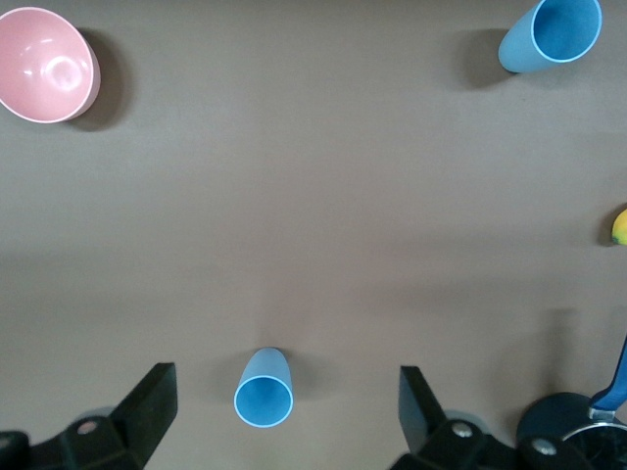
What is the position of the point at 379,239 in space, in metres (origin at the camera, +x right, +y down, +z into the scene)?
(0.096, 0.004, 0.573)

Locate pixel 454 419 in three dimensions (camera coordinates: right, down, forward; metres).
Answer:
(0.041, 0.054, 0.111)

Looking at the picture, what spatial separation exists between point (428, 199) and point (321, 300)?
8.76 inches

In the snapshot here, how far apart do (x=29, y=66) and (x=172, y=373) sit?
1.831 ft

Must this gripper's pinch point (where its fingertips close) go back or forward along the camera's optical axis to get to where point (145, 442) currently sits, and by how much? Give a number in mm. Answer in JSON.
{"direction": "back", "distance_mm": 42}

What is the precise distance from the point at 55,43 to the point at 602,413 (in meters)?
0.924

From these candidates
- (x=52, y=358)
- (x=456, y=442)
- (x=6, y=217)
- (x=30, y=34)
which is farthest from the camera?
(x=52, y=358)

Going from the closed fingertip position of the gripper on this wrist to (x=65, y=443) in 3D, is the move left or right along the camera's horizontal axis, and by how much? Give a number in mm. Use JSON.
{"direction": "left", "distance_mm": 55}

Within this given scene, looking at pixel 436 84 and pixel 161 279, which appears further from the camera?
pixel 161 279

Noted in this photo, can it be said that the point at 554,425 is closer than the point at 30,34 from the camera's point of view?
No

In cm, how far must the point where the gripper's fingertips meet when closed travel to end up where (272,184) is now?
41.7

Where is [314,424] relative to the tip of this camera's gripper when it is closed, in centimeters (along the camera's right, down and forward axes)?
(0.9, 25.6, 47.0)

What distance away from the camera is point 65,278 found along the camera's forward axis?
1.900ft

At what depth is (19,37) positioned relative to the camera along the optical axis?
48.4cm

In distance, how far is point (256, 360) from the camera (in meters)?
0.562

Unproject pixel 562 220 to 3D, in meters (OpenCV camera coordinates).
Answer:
(0.375, -0.024, 0.571)

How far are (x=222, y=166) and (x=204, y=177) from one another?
3.2cm

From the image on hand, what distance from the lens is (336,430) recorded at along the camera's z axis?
0.636 m

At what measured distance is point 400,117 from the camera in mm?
539

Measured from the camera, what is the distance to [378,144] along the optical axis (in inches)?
21.47

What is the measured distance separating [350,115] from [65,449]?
50.9 centimetres

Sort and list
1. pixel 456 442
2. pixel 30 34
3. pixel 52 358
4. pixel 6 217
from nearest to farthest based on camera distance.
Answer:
pixel 456 442
pixel 30 34
pixel 6 217
pixel 52 358

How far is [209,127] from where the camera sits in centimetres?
53.9

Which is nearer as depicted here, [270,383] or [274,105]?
[274,105]

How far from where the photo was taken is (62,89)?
1.695 feet

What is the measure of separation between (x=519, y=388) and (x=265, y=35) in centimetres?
67.5

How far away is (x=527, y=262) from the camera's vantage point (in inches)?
22.94
